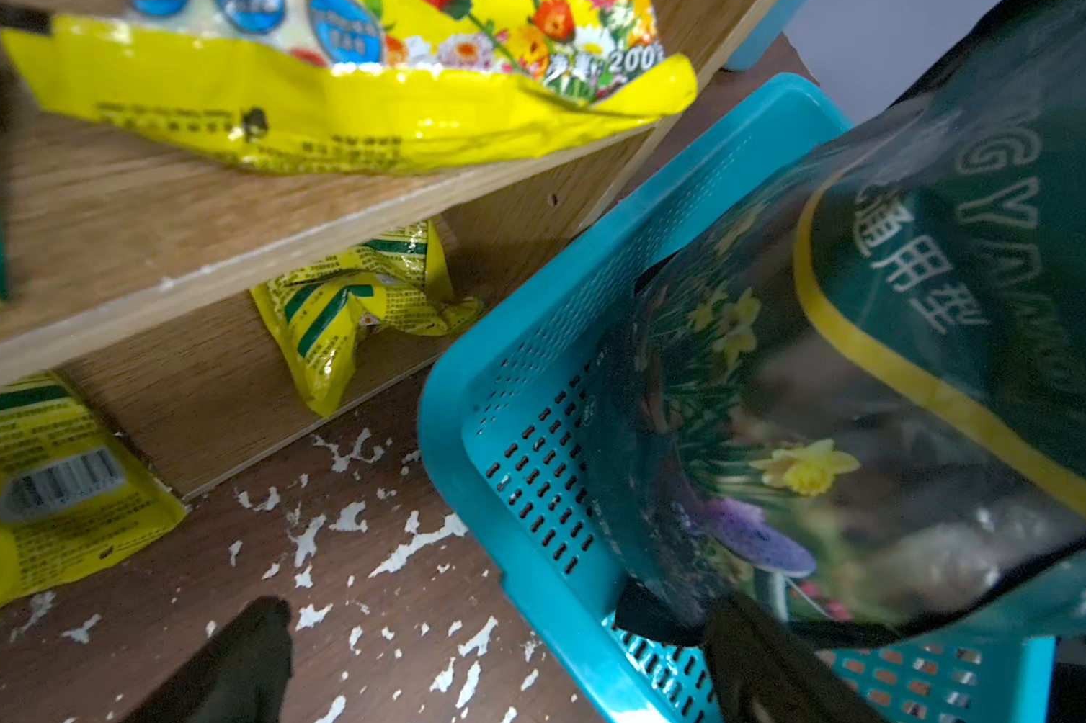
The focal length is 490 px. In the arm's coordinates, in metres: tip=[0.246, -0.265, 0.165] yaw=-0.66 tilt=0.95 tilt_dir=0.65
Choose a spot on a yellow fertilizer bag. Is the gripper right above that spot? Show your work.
Yellow fertilizer bag: pixel (310, 44)
Where the gripper would land: (378, 601)
Gap right in the picture ≈ -0.045 m
Gap up in the picture ≈ 0.076 m
Picture right, in the arm's axes = (cos(yaw), sin(yaw)) = (cos(-0.66), sin(-0.66)) = (0.790, -0.613)
Picture up, in the arm's axes = (-sin(yaw), cos(yaw)) = (0.613, 0.790)
Move = gap right × picture right + gap up × picture up = -0.045 × (0.790, -0.613) + 0.076 × (0.613, 0.790) = (0.011, 0.088) m
New position = tip + move = (0.246, -0.265) + (0.011, 0.088) = (0.257, -0.177) m
Distance to move = √(0.011² + 0.088²) = 0.089 m
Lined up (within 0.02 m)? 0.089 ≥ 0.02, so no
